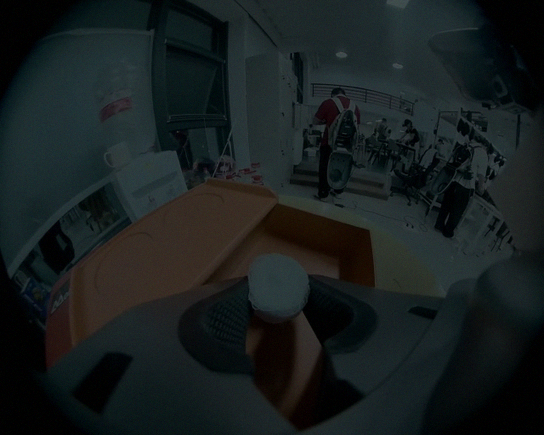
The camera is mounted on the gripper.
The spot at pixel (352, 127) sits one hundred two centimetres from the camera.
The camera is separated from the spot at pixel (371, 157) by three hundred twenty-five centimetres.
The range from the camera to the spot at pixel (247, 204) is fifteen centimetres.
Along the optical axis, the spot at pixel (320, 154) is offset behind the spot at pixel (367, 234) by one hundred thirty-three centimetres.
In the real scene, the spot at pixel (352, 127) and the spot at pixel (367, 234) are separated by one hundred forty-six centimetres, point to point.
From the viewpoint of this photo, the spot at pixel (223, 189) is nineteen centimetres away.
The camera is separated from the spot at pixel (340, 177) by one hundred forty centimetres.
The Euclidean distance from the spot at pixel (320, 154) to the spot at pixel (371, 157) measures three hundred twenty-four centimetres.
